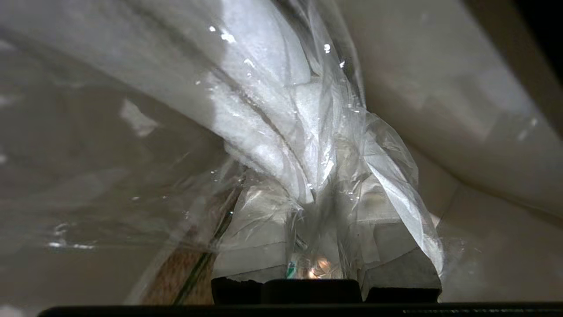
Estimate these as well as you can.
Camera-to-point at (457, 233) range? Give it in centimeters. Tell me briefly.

Somewhere near 33.0 cm.

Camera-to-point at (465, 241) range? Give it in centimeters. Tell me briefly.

Depth: 32.2 cm.

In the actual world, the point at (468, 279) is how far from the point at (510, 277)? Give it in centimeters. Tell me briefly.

Around 3.8 cm, point to point.

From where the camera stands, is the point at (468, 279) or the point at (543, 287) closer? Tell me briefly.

The point at (543, 287), by the look of it.

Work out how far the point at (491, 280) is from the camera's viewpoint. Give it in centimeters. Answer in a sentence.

I'd estimate 29.2 cm.

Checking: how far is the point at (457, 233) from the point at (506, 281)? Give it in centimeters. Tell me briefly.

Around 6.3 cm.

